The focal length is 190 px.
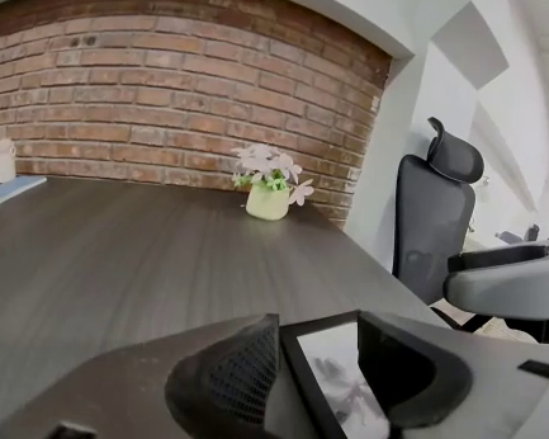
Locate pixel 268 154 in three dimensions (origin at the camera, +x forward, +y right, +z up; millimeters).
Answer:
(444, -18, 154)

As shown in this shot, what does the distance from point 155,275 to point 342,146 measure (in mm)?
708

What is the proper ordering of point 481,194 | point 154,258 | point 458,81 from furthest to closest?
point 481,194 → point 458,81 → point 154,258

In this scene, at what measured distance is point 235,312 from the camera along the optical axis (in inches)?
8.42

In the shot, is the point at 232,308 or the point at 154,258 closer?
the point at 232,308

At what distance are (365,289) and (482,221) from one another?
145.9cm

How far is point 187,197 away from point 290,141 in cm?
38.0

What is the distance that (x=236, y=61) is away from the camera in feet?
1.66

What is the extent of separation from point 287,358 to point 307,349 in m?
0.02

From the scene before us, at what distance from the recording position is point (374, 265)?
35.6 cm

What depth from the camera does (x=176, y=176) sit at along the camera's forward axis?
0.61 m

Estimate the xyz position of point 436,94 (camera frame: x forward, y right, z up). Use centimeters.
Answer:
(45.8, 56.4, 46.8)

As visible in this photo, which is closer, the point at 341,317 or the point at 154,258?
the point at 341,317

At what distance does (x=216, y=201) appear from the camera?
0.55m

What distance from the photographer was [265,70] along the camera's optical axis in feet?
1.74

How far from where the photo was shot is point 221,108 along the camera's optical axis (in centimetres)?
55.8

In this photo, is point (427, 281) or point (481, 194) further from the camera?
point (481, 194)

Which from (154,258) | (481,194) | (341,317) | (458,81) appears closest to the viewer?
(341,317)

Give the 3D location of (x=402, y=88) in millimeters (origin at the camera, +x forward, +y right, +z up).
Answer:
(517, 449, 497)

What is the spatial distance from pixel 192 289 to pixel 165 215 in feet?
0.80

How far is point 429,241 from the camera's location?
0.47 metres

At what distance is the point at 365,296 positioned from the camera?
0.26 m

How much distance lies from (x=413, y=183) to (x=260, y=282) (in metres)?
0.46
